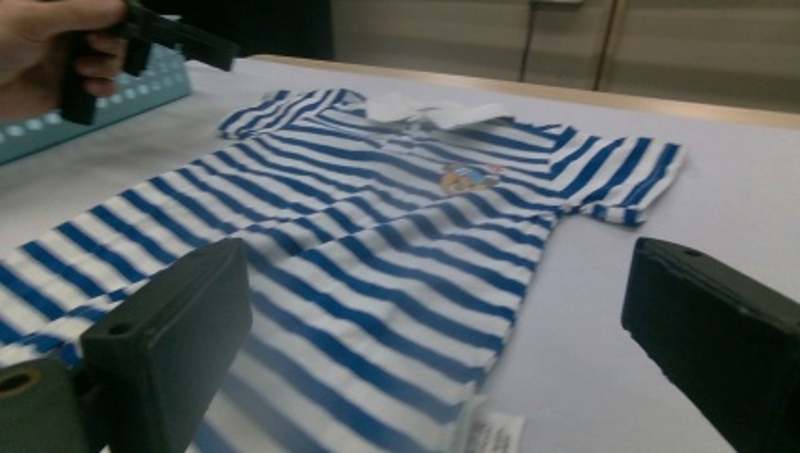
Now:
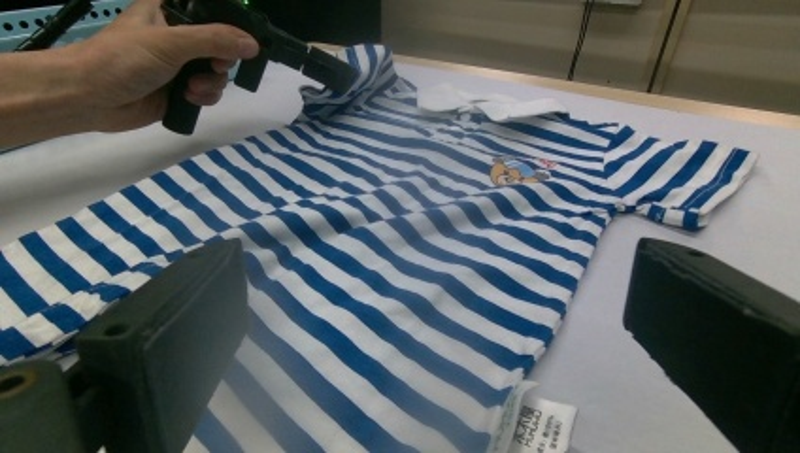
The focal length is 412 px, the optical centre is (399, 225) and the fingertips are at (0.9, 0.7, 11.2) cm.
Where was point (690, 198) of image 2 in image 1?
[629, 195]
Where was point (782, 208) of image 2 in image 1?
[710, 199]
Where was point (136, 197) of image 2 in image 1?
[74, 233]
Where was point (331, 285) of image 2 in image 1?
[283, 311]
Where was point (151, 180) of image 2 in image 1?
[90, 214]
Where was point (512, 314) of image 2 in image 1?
[463, 326]
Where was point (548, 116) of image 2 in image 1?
[494, 121]
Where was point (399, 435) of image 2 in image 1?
out of view
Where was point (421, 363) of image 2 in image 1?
[377, 385]
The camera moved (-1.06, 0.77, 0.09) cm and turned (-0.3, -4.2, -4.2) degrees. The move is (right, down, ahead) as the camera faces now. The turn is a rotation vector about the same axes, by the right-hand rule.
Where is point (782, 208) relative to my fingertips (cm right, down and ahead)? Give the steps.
In image 1: (710, 199)
Lens distortion: small
With the camera's turn undone = (710, 199) rotated by (0.3, 4.2, 4.2) degrees = (762, 221)
Shift in x = 762 - 782 = -20 px
Pixels from centre = 762 - 399 = 363 px
Depth = (focal length * move right - pixels from centre * move ahead) / shift = (412 * (-1.06) - 363 * 0.09) / (-20) = (-436.72 - 32.67) / (-20) = -469.39 / (-20) = 23.5 cm
Right of the camera ~ 22.1 cm
Down from the camera ~ -1.0 cm
From the fingertips = (right, down, depth) - fingertips = (22.1, -1.0, 23.5) - (0.9, 0.7, 11.2) = (21.2, -1.7, 12.3) cm
If I closed now, would that point be between the fingertips? no
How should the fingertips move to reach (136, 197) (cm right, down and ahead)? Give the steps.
In image 1: (74, 233)
Lens distortion: small, but the parallax is too slight for a reliable depth
Depth by eye ~ 25.9 cm
Right of the camera ~ -16.7 cm
Down from the camera ~ -1.8 cm
From the fingertips = (right, down, depth) - fingertips = (-16.7, -1.8, 25.9) - (0.9, 0.7, 11.2) = (-17.6, -2.5, 14.7) cm
If I closed now, would that point be between the fingertips? no
